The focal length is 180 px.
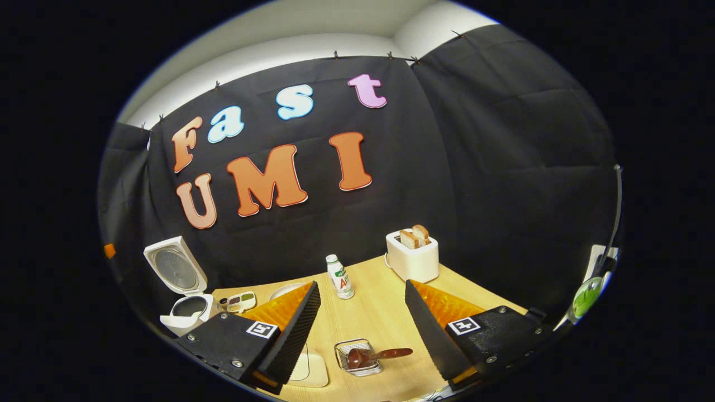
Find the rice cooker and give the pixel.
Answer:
(186, 309)

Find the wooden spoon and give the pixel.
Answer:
(380, 354)

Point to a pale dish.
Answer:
(312, 368)

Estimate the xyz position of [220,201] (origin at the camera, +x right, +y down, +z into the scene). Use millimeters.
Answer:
(-741, -13, 728)

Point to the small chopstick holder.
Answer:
[342, 352]

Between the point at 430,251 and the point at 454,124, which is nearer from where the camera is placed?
the point at 430,251

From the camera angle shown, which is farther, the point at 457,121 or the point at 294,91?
the point at 457,121

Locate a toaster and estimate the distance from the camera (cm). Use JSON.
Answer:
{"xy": [412, 259], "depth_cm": 50.5}

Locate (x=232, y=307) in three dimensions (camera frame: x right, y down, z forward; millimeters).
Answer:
(-569, 516, 499)

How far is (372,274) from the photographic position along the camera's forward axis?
26.96 inches

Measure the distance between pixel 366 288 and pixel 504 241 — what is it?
750mm

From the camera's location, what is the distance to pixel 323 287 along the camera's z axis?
0.658m

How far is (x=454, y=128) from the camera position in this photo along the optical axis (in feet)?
2.843

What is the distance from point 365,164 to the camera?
35.01 inches

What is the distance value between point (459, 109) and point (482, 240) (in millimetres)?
876

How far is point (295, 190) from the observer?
0.819 metres

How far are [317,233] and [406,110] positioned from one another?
0.938 meters

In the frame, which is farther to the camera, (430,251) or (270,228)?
(270,228)

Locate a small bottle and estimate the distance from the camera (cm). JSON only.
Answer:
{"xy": [340, 276], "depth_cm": 52.8}

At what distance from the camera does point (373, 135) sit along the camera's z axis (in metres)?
0.882

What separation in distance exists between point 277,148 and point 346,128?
0.366 metres

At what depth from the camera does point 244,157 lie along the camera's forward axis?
2.397 ft

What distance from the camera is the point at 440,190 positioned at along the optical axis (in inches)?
39.98
